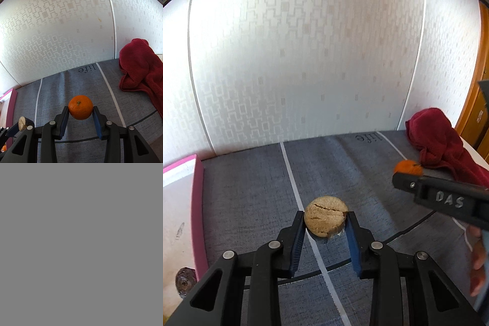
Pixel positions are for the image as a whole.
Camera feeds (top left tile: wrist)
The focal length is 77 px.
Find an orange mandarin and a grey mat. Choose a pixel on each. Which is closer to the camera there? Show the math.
Orange mandarin: pixel (80, 107), depth ≈ 10.3 cm
Grey mat: pixel (82, 81), depth ≈ 20.5 cm
Comparison: 10.3 < 20.5
Closer: orange mandarin
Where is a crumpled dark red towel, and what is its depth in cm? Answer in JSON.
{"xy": [144, 75], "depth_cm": 13.7}
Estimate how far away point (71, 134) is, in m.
0.129
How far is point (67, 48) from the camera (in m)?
0.193
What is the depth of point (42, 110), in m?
0.178
